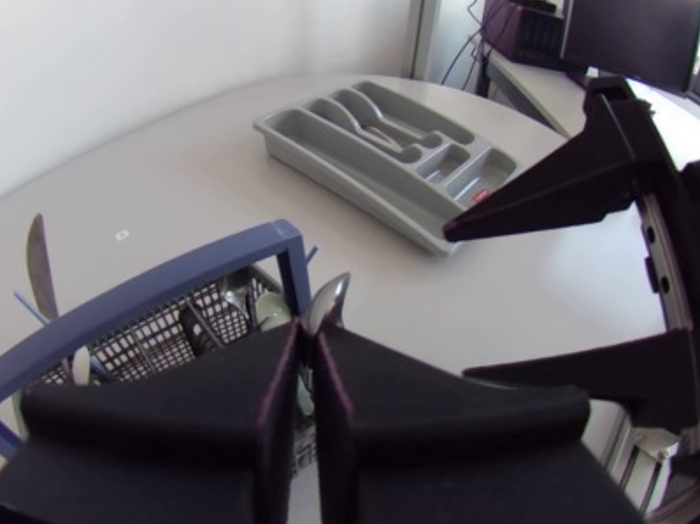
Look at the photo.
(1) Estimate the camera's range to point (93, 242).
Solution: 45 centimeters
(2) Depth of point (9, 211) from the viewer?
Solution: 47 centimeters
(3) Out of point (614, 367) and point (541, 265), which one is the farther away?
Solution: point (541, 265)
